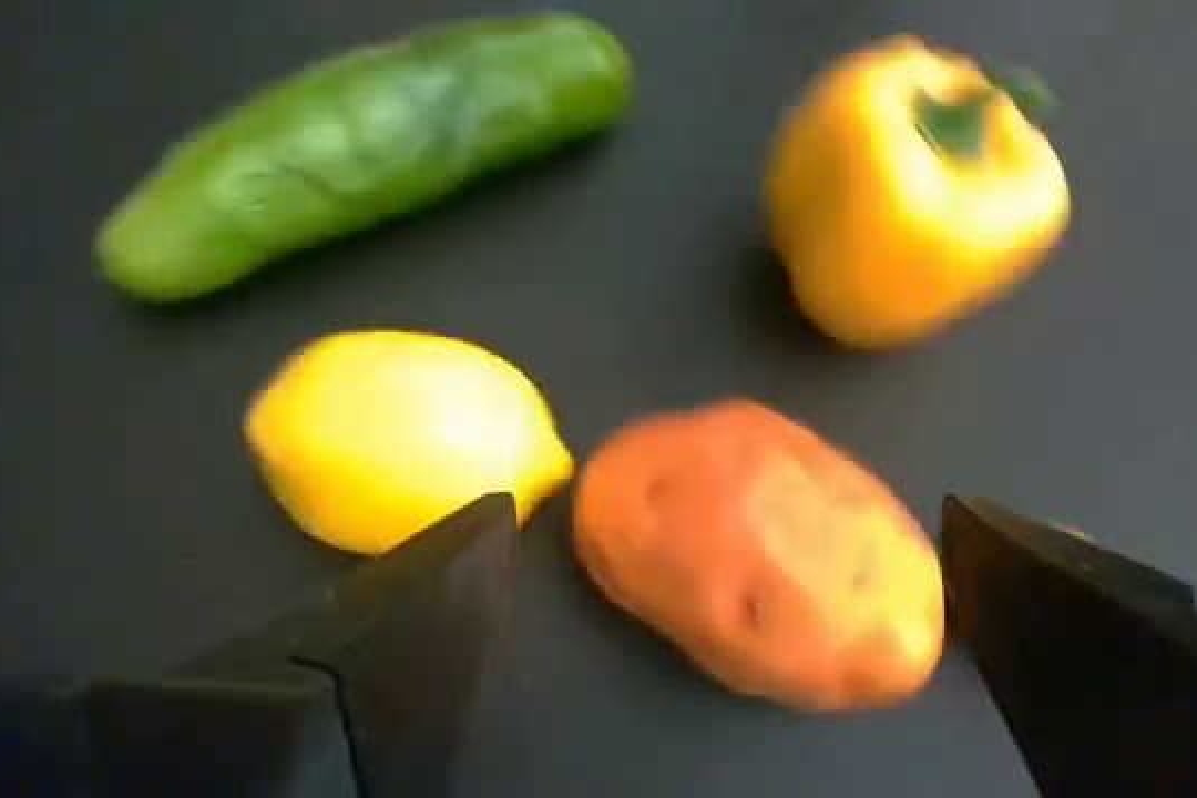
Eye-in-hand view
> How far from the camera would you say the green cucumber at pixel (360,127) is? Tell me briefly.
187 mm.
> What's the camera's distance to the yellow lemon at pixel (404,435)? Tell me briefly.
Approximately 150 mm.
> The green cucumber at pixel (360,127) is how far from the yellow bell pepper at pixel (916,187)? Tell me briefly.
Approximately 143 mm.
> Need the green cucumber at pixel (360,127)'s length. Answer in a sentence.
It comes to about 156 mm.
